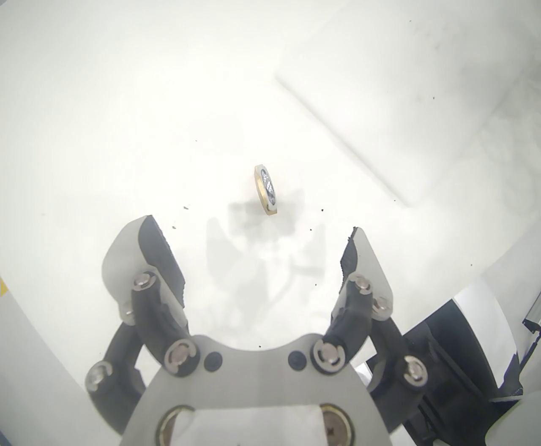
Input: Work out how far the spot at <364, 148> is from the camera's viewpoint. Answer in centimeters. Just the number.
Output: 20.9
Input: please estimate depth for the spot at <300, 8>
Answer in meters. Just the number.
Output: 0.199
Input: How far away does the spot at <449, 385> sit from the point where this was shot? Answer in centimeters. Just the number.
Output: 54.2
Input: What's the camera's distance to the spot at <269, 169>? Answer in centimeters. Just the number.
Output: 20.9
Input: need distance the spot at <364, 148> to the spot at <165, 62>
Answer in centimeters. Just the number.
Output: 22.6
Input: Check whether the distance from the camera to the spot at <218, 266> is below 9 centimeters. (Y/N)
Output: N.
